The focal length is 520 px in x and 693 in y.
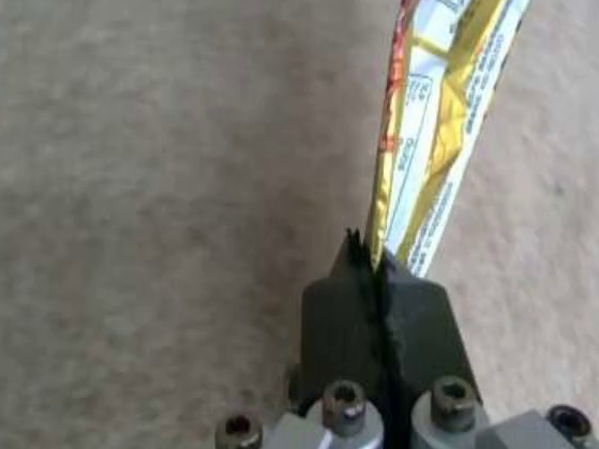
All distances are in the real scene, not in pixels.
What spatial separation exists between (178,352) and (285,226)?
0.04 m

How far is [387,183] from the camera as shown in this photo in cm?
12.9

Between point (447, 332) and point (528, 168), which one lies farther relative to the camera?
point (528, 168)

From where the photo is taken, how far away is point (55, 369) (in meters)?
0.11

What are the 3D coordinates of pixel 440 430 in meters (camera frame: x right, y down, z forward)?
(0.025, 0.028, 0.090)

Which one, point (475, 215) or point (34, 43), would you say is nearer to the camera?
point (34, 43)

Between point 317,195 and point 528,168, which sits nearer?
point 317,195

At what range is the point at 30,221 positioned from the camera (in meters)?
0.11

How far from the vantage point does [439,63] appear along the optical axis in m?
0.13

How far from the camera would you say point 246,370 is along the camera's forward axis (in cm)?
14.6

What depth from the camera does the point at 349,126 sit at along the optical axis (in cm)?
17.8

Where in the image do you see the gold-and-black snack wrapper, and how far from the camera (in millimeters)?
[445,65], 132 millimeters

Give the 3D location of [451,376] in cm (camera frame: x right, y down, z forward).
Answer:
(3.1, 2.3, 10.2)

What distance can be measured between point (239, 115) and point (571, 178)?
243 mm

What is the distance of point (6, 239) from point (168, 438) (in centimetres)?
5.2

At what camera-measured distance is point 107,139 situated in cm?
12.3

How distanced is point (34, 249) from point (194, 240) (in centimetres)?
3.8

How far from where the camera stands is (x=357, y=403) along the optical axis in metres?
0.09
